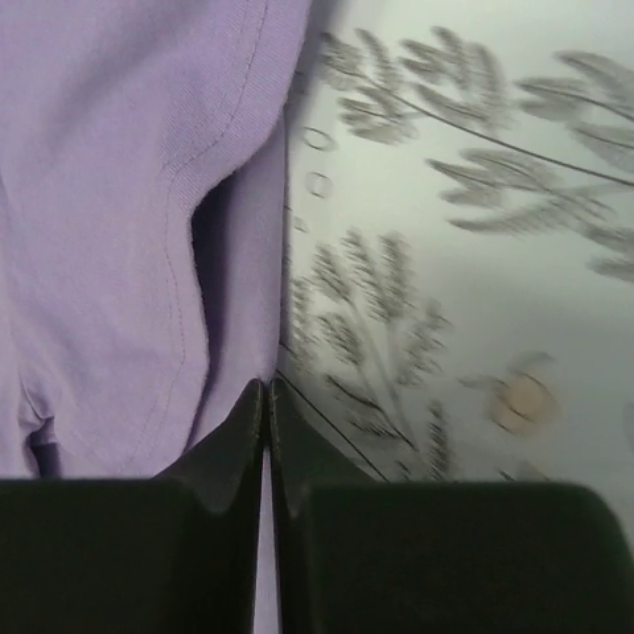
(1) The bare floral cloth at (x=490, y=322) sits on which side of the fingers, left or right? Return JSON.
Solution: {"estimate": "right"}
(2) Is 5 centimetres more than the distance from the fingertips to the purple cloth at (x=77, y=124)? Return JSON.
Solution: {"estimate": false}
